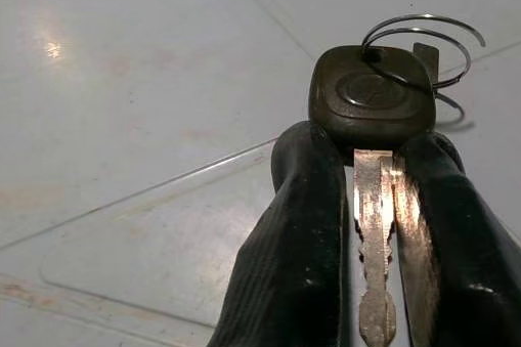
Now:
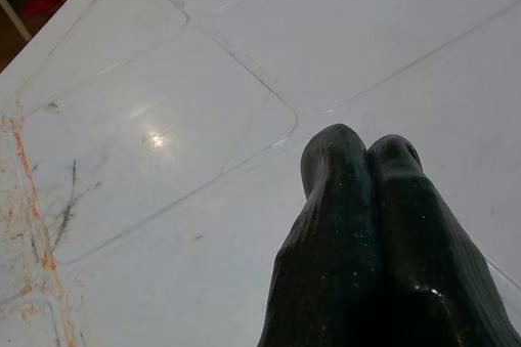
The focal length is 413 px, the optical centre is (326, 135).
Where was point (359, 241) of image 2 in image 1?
on the gripper
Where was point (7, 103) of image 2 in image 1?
out of view
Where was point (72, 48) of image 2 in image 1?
out of view
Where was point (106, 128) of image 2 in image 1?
out of view
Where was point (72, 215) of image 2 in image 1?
out of view
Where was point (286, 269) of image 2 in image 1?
on the gripper
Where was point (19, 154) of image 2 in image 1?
out of view
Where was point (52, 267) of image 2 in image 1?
out of view
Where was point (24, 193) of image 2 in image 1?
out of view
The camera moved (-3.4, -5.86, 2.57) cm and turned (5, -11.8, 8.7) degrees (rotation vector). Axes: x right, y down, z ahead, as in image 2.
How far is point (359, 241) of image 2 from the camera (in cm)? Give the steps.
Same point in image 1: it moves with the camera, so can't triangulate
Estimated depth: about 6.3 cm
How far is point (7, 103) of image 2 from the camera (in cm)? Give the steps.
Same point in image 1: out of view, so can't triangulate
Estimated depth: about 21.2 cm
